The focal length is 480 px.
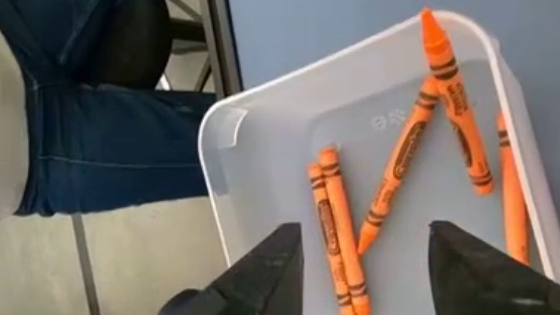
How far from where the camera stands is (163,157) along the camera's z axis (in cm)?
74.2

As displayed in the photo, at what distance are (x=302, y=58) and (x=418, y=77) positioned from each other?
0.069 metres

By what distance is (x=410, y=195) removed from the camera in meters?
0.222

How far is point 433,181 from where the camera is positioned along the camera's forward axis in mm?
214

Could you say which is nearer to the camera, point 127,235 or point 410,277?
point 410,277

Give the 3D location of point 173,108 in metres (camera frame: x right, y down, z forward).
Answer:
(-0.160, -0.074, 0.757)

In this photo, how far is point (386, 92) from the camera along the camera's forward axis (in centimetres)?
22.3

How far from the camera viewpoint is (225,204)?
0.687 feet

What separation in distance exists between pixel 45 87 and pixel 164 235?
953 millimetres

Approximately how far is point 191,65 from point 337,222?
122.1cm

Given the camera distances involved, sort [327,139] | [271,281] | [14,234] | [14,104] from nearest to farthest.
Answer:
[271,281] < [327,139] < [14,104] < [14,234]

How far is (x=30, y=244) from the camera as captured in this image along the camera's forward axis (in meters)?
2.133

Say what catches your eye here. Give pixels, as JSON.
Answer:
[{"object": "clear plastic bin", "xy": [300, 178]}]

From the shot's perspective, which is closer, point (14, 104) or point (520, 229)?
point (520, 229)

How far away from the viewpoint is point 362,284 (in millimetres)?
237

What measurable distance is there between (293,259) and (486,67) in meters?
0.153

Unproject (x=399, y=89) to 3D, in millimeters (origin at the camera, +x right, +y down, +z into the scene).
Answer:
(56, -31, 219)

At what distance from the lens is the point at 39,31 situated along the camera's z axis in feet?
2.179
